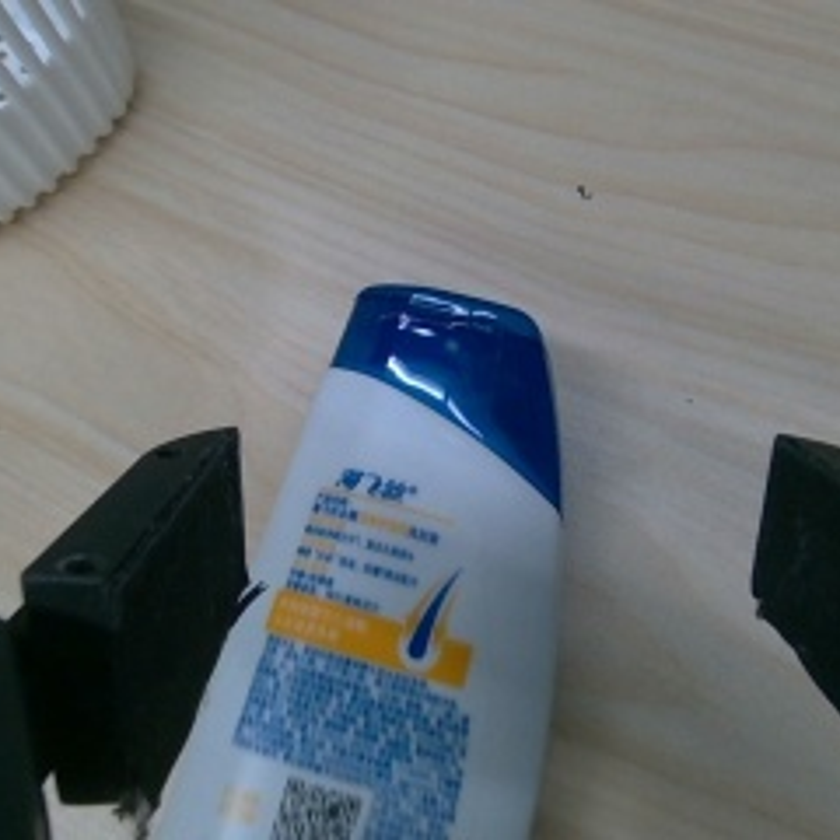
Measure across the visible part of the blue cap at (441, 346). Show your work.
Real span ≈ 4.7 cm
Endpoints: (359, 294), (553, 419)
Apparent span = √((553 − 359)² + (419 − 294)²) = 231 px
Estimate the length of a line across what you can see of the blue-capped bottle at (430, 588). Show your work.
Real span ≈ 5.4 cm
Endpoints: (259, 556), (555, 612)
Apparent span = √((555 − 259)² + (612 − 556)²) = 301 px
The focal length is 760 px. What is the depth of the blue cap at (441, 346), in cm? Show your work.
Distance from the camera = focal length × real span / apparent span = 760 × 4.7 / 231 = 15.5 cm
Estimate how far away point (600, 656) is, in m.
0.153
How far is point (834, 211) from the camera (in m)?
0.184
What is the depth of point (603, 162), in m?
0.197
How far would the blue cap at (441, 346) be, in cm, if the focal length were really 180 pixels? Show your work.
Distance from the camera = focal length × real span / apparent span = 180 × 4.7 / 231 = 3.7 cm
